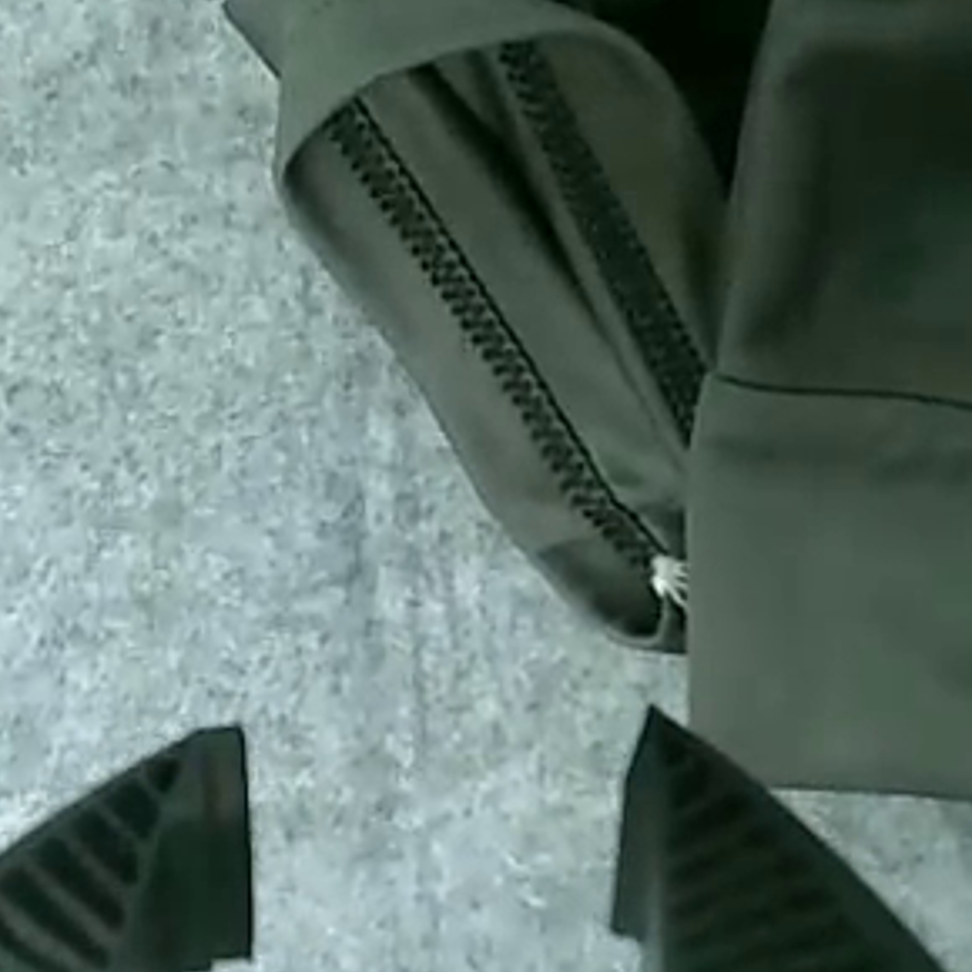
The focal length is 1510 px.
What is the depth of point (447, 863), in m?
0.226
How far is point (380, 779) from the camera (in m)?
0.225
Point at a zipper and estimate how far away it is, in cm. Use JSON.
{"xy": [360, 142], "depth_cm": 19.9}
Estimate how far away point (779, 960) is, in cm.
10.1
